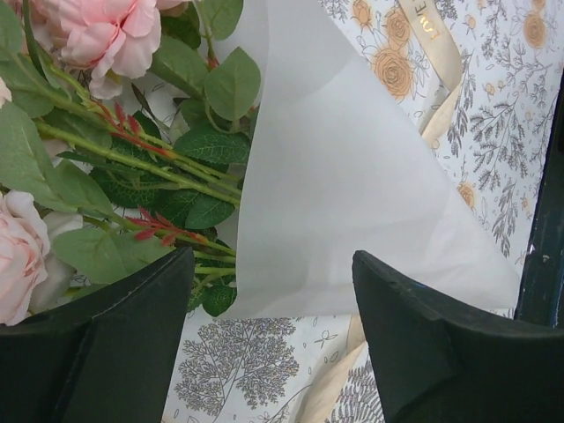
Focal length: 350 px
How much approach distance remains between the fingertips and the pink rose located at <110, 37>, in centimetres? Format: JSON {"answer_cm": 7.7}
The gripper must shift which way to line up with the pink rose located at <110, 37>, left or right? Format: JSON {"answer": "left"}
